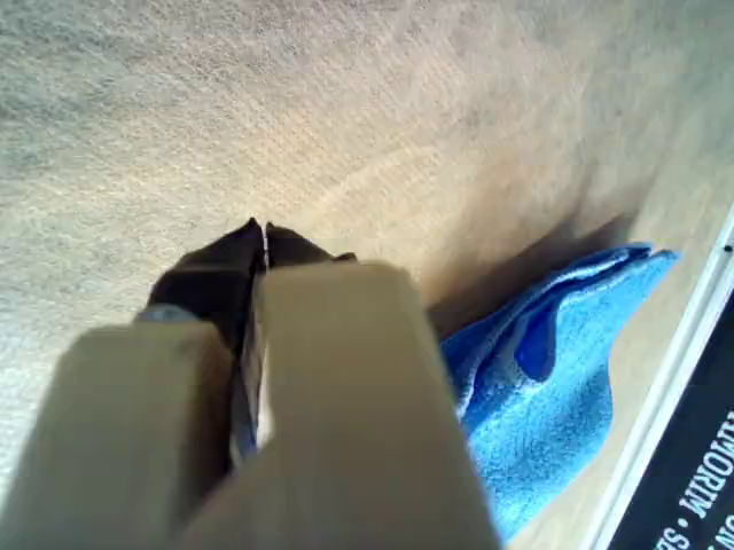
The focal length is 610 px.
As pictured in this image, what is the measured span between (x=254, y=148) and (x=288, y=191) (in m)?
0.013

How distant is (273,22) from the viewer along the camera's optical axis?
3.67 inches

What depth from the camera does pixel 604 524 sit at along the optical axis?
686 mm

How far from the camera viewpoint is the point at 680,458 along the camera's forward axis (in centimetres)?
65.3

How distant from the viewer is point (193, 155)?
0.308 feet

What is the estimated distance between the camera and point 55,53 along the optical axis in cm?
7.3

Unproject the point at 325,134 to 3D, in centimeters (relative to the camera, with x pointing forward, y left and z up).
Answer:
(11.1, 0.4, 2.8)

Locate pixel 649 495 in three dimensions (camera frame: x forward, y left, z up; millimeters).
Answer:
(702, -357, -248)

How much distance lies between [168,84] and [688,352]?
0.568m

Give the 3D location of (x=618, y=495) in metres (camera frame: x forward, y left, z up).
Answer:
(0.654, -0.299, -0.231)

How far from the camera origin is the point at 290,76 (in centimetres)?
10.0

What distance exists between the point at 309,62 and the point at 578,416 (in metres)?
0.242

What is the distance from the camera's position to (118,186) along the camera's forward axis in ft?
0.287

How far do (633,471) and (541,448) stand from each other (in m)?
0.447

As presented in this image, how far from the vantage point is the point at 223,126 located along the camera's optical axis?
3.74 inches

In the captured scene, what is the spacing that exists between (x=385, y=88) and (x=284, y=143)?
1.01 inches

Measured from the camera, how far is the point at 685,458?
64.9cm

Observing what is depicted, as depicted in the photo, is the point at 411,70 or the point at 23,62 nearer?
the point at 23,62

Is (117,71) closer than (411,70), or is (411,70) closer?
(117,71)

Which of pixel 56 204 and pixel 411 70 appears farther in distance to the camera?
pixel 411 70

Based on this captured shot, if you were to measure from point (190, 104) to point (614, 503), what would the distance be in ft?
2.329
